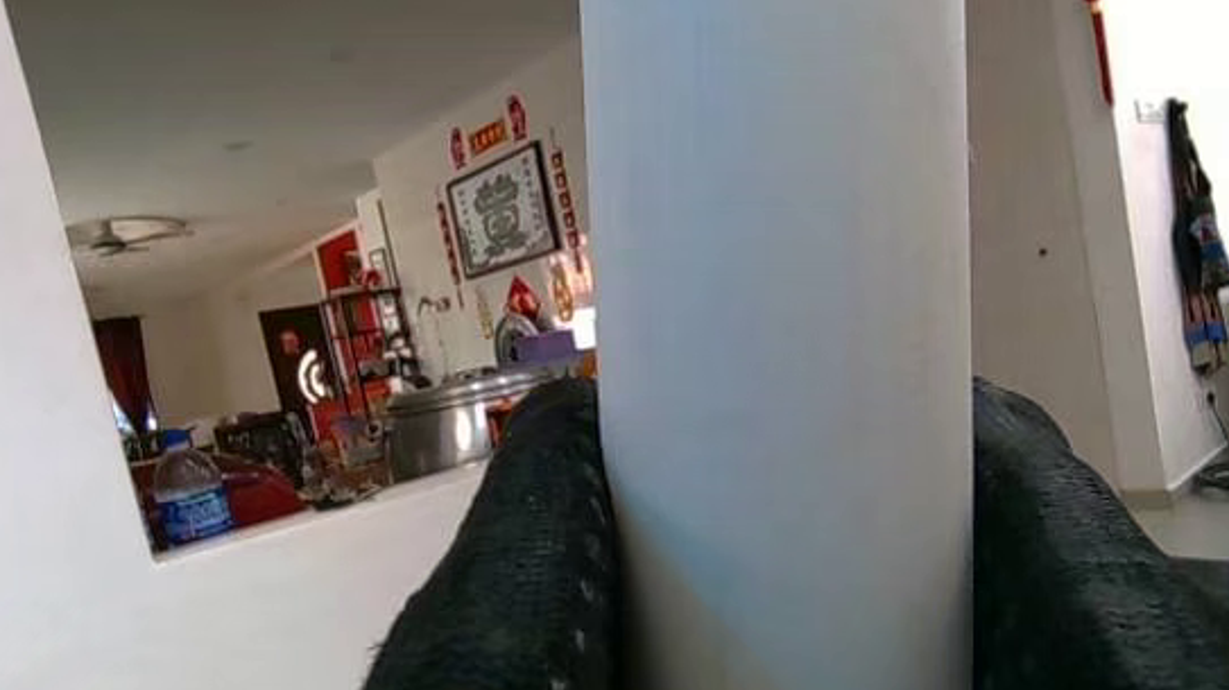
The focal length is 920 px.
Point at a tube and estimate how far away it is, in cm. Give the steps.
Location: (772, 320)
Opposite edges: (600, 403), (969, 397)
Size in pixels = √((969 − 600)² + (403 − 397)²) = 369 px
Actual size ≈ 2.9 cm
Distance = focal length × actual size ÷ size in pixels = 920 × 2.9 ÷ 369 = 7.2 cm
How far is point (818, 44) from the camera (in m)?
0.064
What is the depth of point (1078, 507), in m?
0.069
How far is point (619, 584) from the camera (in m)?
0.073
